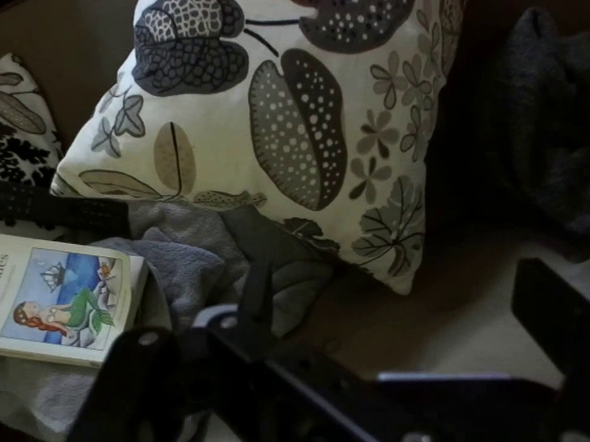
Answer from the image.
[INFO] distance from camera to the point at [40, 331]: 503 mm
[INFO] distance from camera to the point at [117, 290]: 516 mm
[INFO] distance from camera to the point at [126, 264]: 521 mm
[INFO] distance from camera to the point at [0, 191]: 567 mm
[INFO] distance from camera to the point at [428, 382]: 96 mm
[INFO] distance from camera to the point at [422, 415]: 78 mm
